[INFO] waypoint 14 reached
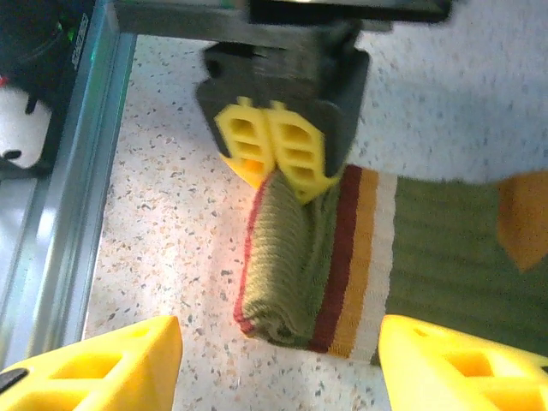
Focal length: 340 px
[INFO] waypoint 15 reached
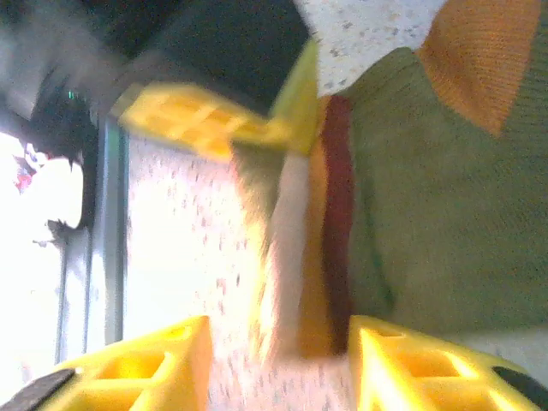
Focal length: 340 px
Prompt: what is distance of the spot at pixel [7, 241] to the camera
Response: Looks like 0.290 metres.

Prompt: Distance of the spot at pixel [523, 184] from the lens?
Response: The depth is 0.094 metres.

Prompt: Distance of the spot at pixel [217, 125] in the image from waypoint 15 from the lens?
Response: Roughly 0.102 metres.

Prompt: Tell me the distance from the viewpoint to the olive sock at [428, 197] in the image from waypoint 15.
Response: Somewhere near 0.107 metres.

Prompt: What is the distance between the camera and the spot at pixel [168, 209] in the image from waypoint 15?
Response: Roughly 0.184 metres.

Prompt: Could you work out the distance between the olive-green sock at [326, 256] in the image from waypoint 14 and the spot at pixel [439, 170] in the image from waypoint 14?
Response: ~0.080 metres

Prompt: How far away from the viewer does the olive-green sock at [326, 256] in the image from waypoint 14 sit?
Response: I'd say 0.157 metres.

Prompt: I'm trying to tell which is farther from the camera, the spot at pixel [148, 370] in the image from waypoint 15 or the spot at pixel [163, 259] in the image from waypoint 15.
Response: the spot at pixel [163, 259] in the image from waypoint 15

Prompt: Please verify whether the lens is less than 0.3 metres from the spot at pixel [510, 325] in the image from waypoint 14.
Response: Yes.

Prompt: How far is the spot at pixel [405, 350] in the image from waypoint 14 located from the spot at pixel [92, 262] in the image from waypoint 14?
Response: Around 0.157 metres.

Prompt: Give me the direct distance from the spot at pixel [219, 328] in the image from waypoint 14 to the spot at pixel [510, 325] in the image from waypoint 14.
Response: Roughly 0.129 metres.

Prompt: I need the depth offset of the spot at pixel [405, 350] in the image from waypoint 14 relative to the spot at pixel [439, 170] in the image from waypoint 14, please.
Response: Depth difference is -0.103 metres.

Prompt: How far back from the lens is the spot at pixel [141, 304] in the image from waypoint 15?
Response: The depth is 0.179 metres.

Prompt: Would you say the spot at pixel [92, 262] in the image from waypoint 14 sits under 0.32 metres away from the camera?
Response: Yes.

